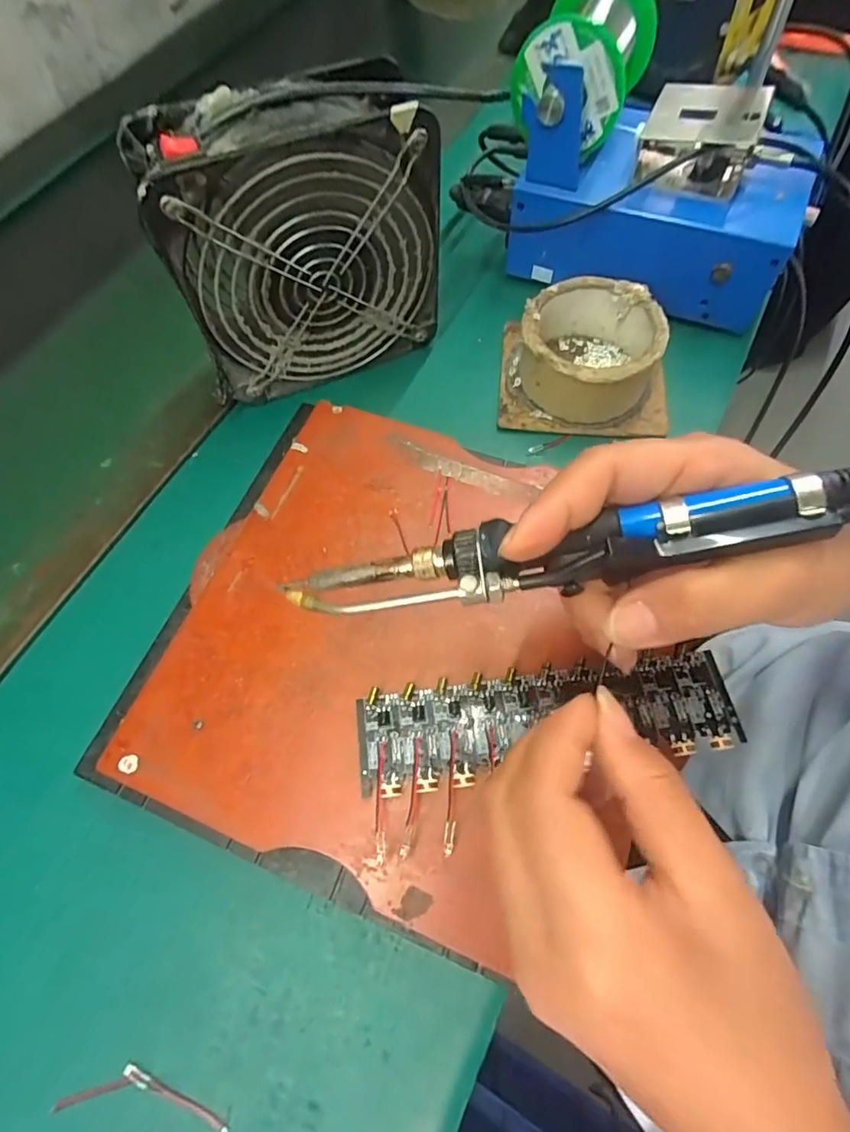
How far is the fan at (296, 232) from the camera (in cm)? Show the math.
Endpoints: (259, 85), (347, 375)
Physical span ≈ 18.0 cm
Span in the image = √((347 - 259)² + (375 - 85)²) = 303 px
Focal length ≈ 520 px
Depth = focal length × physical span / span in the image = 520 × 18.0 / 303 = 30.9 cm
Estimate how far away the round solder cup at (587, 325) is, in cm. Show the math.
Endpoints: (519, 352), (666, 352)
Physical span ≈ 9.5 cm
Span in the image = 666 - 519 = 147 px
Depth = focal length × physical span / span in the image = 520 × 9.5 / 147 = 33.6 cm
